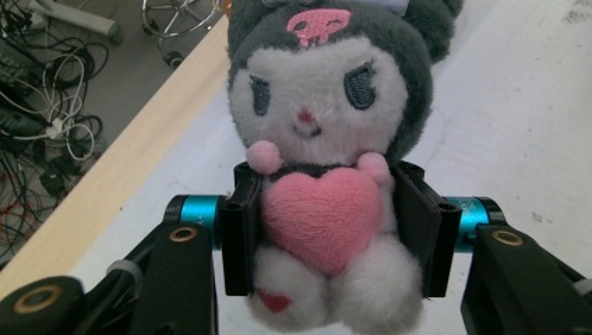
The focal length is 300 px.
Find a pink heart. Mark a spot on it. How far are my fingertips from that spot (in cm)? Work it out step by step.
Where the fingertips would meet: at (321, 187), depth ~ 11.4 cm
Pink heart: at (323, 211), depth ~ 7.0 cm
Ahead = object depth - fingertip depth = 7.0 - 11.4 = -4.4 cm
Right of the fingertips ~ -0.3 cm
Down from the fingertips ~ 0.3 cm
Straight-line distance = sqrt(ahead**2 + right**2 + down**2) = sqrt((-4.4)**2 + (-0.3)**2 + 0.3**2) = 4.4 cm
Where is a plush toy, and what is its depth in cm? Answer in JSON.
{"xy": [334, 59], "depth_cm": 6.5}
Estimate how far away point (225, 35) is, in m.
0.401
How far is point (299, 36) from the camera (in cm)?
6.9
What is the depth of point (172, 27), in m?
1.183
